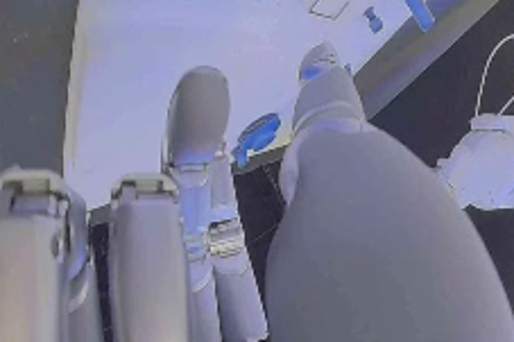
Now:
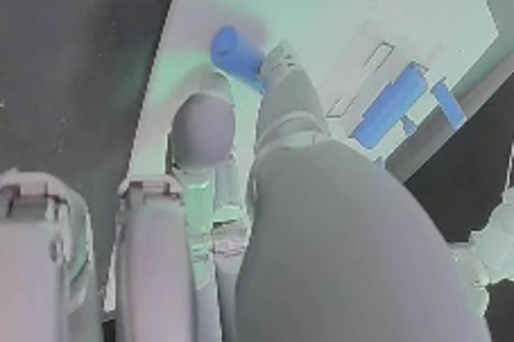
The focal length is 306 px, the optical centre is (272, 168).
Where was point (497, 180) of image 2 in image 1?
[467, 107]
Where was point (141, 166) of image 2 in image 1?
[97, 16]
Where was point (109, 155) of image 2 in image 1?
[65, 1]
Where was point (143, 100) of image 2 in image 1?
out of view
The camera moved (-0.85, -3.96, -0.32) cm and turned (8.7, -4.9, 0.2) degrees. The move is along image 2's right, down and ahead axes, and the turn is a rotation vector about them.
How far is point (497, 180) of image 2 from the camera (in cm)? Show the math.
Same point in image 1: (467, 107)
Lens distortion: too large to triangulate
Depth ≈ 65.5 cm
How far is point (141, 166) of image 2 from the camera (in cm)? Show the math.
Same point in image 1: (97, 16)
Lens distortion: too large to triangulate
Depth ≈ 15.2 cm
